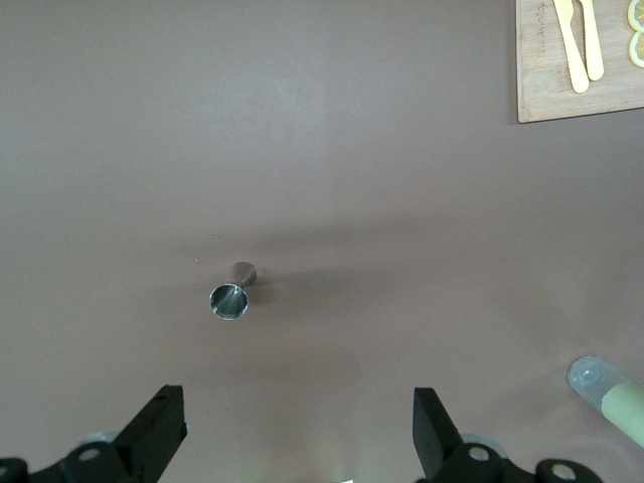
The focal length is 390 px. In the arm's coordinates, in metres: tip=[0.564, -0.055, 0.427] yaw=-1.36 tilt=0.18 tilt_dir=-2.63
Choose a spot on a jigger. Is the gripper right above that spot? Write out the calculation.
Jigger: pixel (228, 299)
Spot straight below the gripper: (302, 212)
Offset right in the image ≈ -0.099 m
Offset up in the image ≈ -0.093 m
Image right, in the arm's axes = (cos(yaw), sin(yaw)) = (cos(-1.36), sin(-1.36)) = (0.209, -0.978)
Image up, in the arm's axes = (-sin(yaw), cos(yaw)) = (0.978, 0.209)
Move = offset right × image right + offset up × image up = -0.099 × (0.209, -0.978) + (-0.093) × (0.978, 0.209) = (-0.112, 0.077) m
New position = tip + move = (0.564, -0.055) + (-0.112, 0.077) = (0.452, 0.022) m
Length of the move = √((-0.112)² + 0.077²) = 0.136 m
Lined up (within 0.02 m)? 0.136 ≥ 0.02, so no
